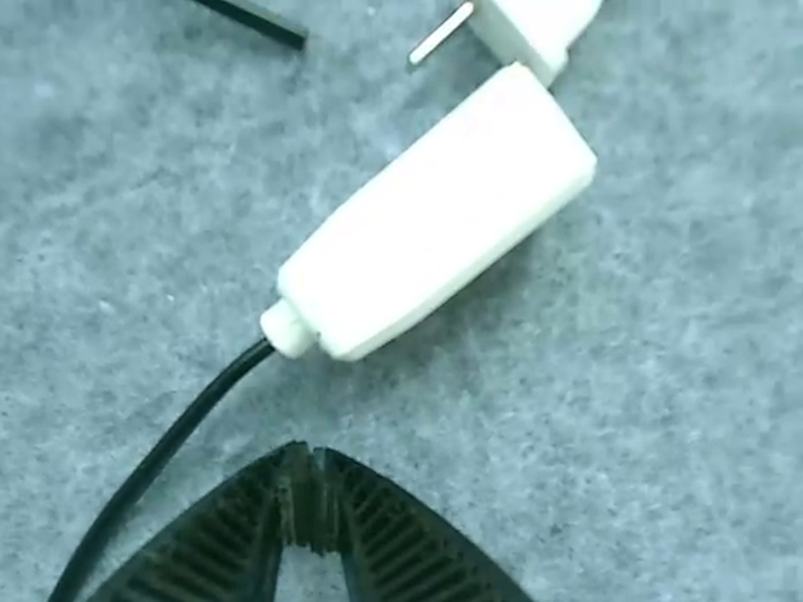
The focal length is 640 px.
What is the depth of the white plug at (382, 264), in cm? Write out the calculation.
True span ≈ 5.7 cm
Endpoints: (280, 351), (561, 113)
Apparent span = √((561 - 280)² + (351 - 113)²) = 368 px
Depth = focal length · true span / apparent span = 640 · 5.7 / 368 = 9.9 cm
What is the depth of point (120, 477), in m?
0.131
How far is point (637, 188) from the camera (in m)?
0.118
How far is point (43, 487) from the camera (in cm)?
13.2
